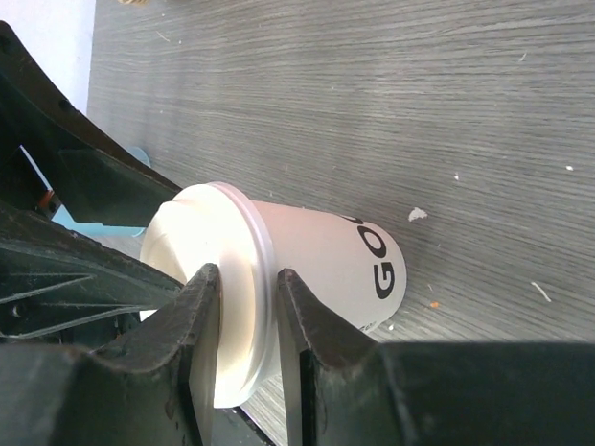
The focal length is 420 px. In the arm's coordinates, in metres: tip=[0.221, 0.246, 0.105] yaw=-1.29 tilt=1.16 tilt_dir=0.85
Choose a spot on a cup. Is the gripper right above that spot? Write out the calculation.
Cup: pixel (231, 231)
Where the gripper would land: (336, 269)
Error right in the picture ≈ -0.002 m
Error up in the picture ≈ 0.017 m
Picture right, in the arm's axes = (cos(yaw), sin(yaw)) = (cos(-1.29), sin(-1.29)) = (0.277, -0.961)
Picture up, in the arm's axes = (-sin(yaw), cos(yaw)) = (0.961, 0.277)
Move = error right · picture right + error up · picture up = -0.002 · (0.277, -0.961) + 0.017 · (0.961, 0.277) = (0.016, 0.007) m
Target = tip + move = (0.221, 0.246) + (0.016, 0.007) = (0.237, 0.253) m
Distance to move = √(0.016² + 0.007²) = 0.017 m
Lined up (within 0.02 m)? 0.017 < 0.02, so yes
